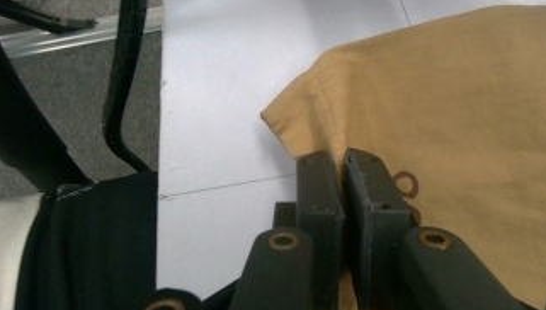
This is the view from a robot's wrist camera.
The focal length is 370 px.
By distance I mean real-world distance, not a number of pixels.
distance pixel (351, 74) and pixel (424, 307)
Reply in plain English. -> I get 3.8 inches.
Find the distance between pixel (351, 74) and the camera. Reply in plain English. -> Close to 5.4 inches.
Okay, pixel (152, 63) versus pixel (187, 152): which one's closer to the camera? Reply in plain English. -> Pixel (187, 152) is closest.
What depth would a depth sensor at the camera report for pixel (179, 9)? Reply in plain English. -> I'd say 6.9 inches.
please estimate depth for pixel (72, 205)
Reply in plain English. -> Roughly 9.8 inches from the viewpoint.
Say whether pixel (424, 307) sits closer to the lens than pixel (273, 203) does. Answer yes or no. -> yes
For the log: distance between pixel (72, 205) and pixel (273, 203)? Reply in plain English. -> Roughly 7.0 inches.
